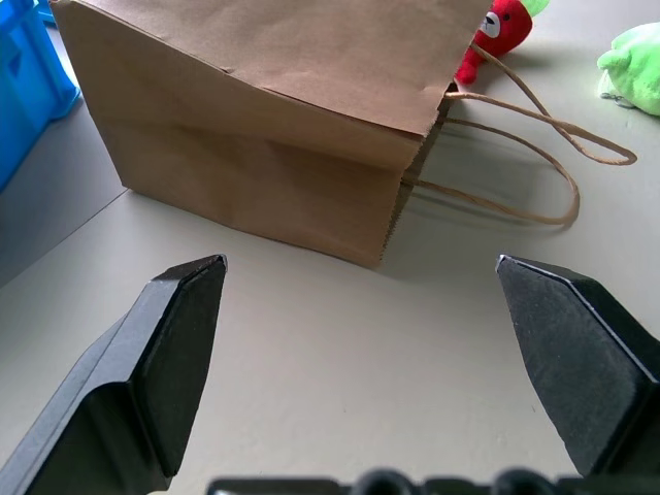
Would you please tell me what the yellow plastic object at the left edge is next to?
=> The plastic object at the left edge is actually blue, and it is near the brown bag.
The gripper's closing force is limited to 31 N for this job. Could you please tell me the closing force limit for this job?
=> 31 N
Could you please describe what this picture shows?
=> A brown paper bag with twisted handles lies on its side on a pale surface between two dark gripper fingers, with a blue plastic object at the left and red and green plush-looking items at the upper right.
Estimate the real-world distance between the spot at pixel (254, 106) and the paper bag at pixel (259, 135). No need to be exact.
=> 14 millimeters
Distance to the spot at pixel (89, 78) exceeds distance to the spot at pixel (153, 285) by how much? No need to be exact.
=> 112 millimeters
Check whether the distance from the camera to the spot at pixel (347, 113) exceeds 400 millimeters. Yes or no?
=> no
Please report the distance between the lens and the paper bag at pixel (259, 135). No need to be exact.
=> 179 millimeters
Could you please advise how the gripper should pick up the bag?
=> Gently, by its handles.
